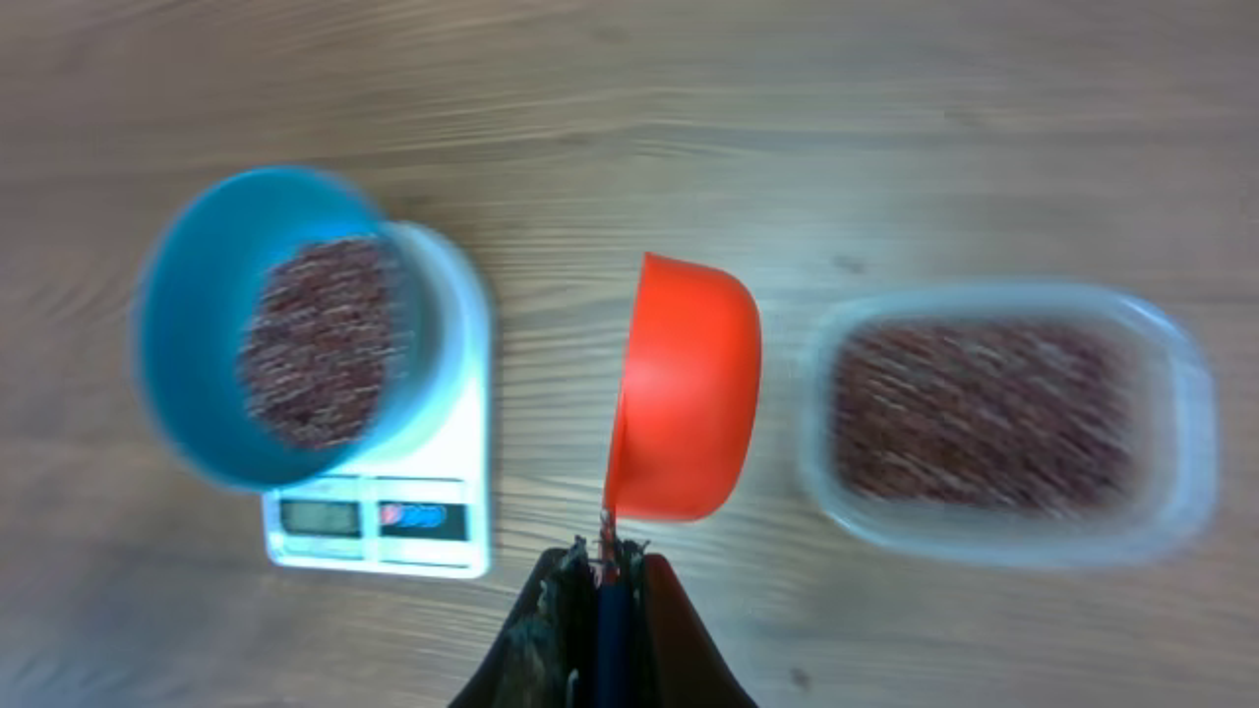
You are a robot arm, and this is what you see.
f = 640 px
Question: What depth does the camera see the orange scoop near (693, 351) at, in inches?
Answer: About 4.9 in

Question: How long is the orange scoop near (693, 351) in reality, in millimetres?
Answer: About 53 mm

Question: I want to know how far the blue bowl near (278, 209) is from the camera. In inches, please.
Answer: About 14.4 in

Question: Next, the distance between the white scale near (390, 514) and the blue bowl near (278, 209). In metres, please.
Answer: About 0.194 m

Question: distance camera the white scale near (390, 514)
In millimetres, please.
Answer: About 397 mm

